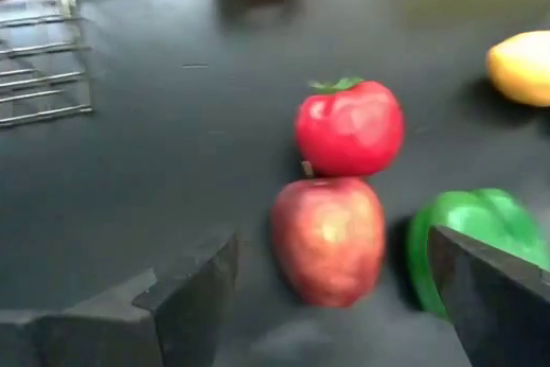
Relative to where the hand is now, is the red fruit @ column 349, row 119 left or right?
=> right
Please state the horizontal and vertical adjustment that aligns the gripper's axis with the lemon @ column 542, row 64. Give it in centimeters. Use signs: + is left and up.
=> -17.4, 4.9
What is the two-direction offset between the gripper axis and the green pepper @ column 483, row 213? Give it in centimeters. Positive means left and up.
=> -9.3, -3.0
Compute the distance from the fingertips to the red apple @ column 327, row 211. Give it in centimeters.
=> 7.0
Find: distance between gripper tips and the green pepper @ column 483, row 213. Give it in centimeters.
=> 12.7
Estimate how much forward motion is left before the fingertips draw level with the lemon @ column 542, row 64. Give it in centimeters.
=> 18.2
